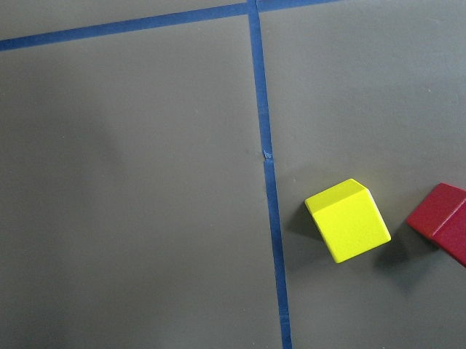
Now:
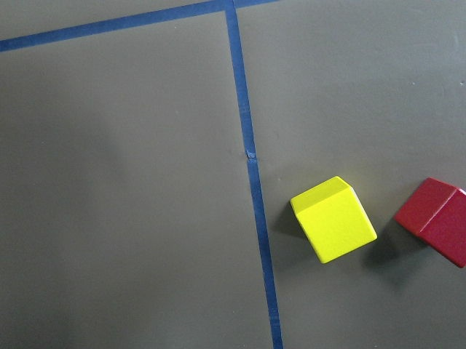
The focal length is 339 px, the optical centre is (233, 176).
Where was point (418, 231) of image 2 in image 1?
[431, 234]
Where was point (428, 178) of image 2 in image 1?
[441, 183]
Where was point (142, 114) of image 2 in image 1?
[163, 112]
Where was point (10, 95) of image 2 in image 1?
[34, 90]
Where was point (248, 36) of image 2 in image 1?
[270, 40]
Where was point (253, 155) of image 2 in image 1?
[270, 155]
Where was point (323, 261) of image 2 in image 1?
[337, 261]
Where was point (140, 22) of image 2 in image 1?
[165, 22]
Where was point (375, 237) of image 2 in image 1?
[389, 239]
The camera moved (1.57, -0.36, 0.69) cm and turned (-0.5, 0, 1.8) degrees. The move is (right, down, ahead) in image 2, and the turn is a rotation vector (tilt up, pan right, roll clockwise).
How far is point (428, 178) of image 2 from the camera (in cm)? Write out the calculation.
Match in image 1: (441, 183)
Lens distortion: small
Without the rotation = (441, 183) rotated by (0.5, 0, -1.8) degrees = (441, 174)
Shift in x = 441 - 428 = 13 px
Pixels from centre = 441 - 233 = 208 px
Depth = (focal length * move right - pixels from centre * move ahead) / shift = (339 * 1.57 - 208 * 0.69) / 13 = (532.23 - 143.52) / 13 = 388.71 / 13 = 29.9 cm
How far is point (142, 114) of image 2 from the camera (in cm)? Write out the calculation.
Match in image 1: (163, 112)
Lens distortion: small
Without the rotation = (163, 112) rotated by (0.5, 0, -1.8) degrees = (161, 111)
Shift in x = 161 - 142 = 19 px
Pixels from centre = 161 - 233 = -72 px
Depth = (focal length * move right - pixels from centre * move ahead) / shift = (339 * 1.57 - (-72) * 0.69) / 19 = (532.23 - (-49.68)) / 19 = 581.91 / 19 = 30.6 cm
